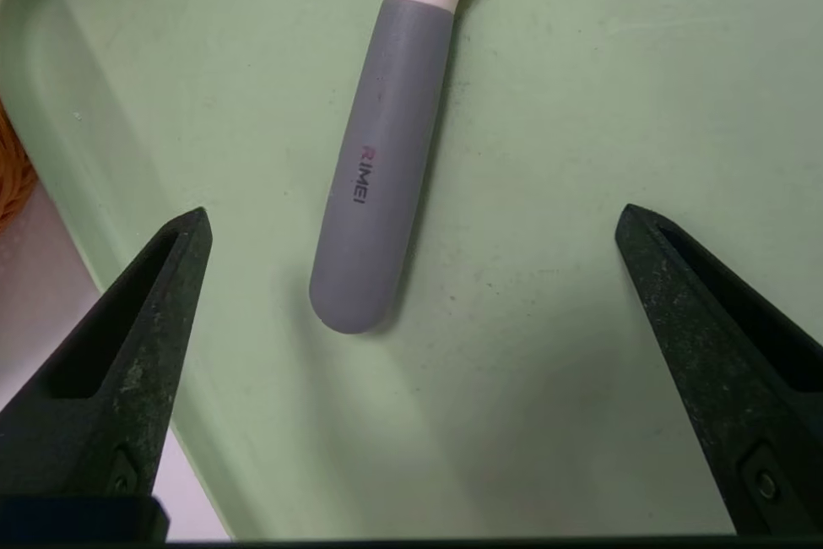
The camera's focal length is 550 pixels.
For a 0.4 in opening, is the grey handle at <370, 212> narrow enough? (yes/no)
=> no
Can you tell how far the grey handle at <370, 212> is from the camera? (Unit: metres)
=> 0.132 m
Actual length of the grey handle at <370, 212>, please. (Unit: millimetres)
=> 82 mm
